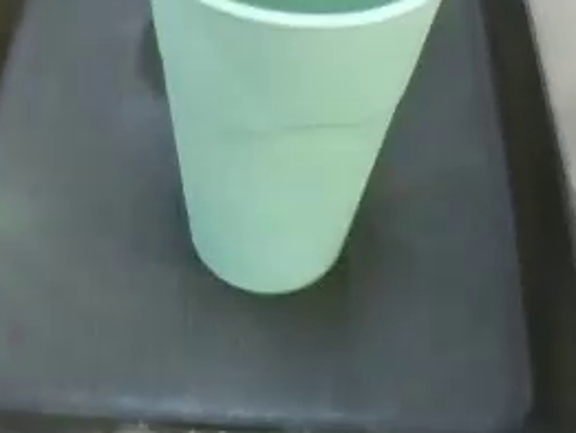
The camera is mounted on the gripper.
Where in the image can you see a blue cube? no blue cube in this image
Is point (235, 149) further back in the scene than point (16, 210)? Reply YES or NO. NO
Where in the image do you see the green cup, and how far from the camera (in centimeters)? (299, 51), 19.6 cm
